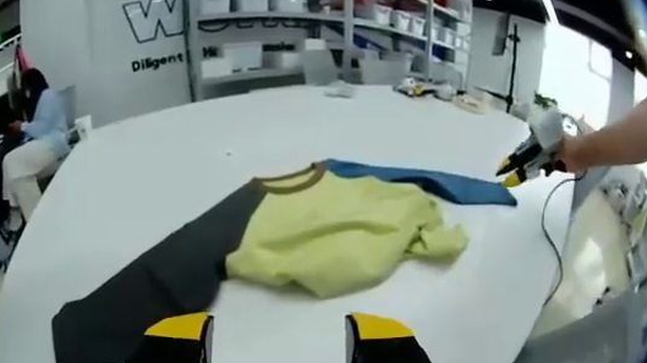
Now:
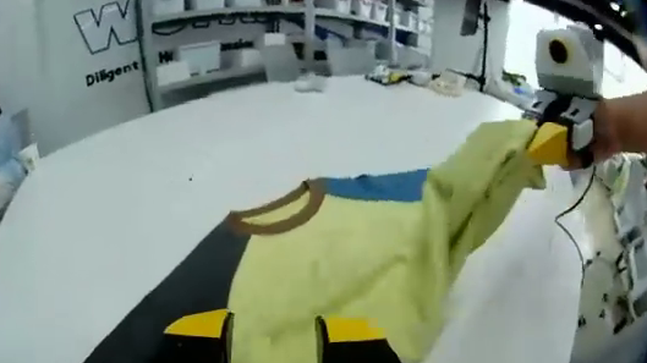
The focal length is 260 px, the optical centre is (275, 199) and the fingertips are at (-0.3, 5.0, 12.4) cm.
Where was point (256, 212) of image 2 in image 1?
[273, 179]
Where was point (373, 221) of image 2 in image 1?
[360, 193]
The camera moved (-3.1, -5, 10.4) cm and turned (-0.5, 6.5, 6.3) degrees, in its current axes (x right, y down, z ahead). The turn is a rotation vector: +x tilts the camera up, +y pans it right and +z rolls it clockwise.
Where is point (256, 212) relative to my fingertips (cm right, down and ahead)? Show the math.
Same point in image 1: (273, 179)
Lens distortion: small
Corrected for the turn = (273, 179) rotated by (0.5, -6.5, -6.3) degrees = (241, 179)
Parallax in y = 179 - 212 = -33 px
Pixels from centre = 179 - 199 = -20 px
Depth = (focal length * move down - pixels from centre * move ahead) / parallax = (260 * (-5) - (-20) * 10.4) / (-33) = (-1300 - (-208)) / (-33) = -1092 / (-33) = 33.1 cm
Right of the camera = (x - centre x) * depth / focal length = (256 - 275) * 33.1 / 260 = -2.4 cm
Down from the camera = (y - centre y) * depth / focal length = (212 - 199) * 33.1 / 260 = 1.7 cm
From the fingertips = (right, down, depth) - fingertips = (-2.4, 1.7, 33.1) - (-0.3, 5.0, 12.4) = (-2.1, -3.3, 20.7) cm
Between the fingers? no
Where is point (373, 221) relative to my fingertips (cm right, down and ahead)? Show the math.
Same point in image 1: (360, 193)
Lens distortion: small
Corrected for the turn = (360, 193) rotated by (0.5, -6.5, -6.3) degrees = (327, 184)
Parallax in x = 327 - 373 = -46 px
Pixels from centre = 327 - 275 = 52 px
Depth = (focal length * move right - pixels from centre * move ahead) / parallax = (260 * (-3.1) - 52 * 10.4) / (-46) = (-806 - 540.8) / (-46) = -1346.8 / (-46) = 29.3 cm
Right of the camera: about 11.7 cm
Down from the camera: about 2.6 cm
From the fingertips = (right, down, depth) - fingertips = (11.7, 2.6, 29.3) - (-0.3, 5.0, 12.4) = (12.0, -2.4, 16.9) cm
Between the fingers? no
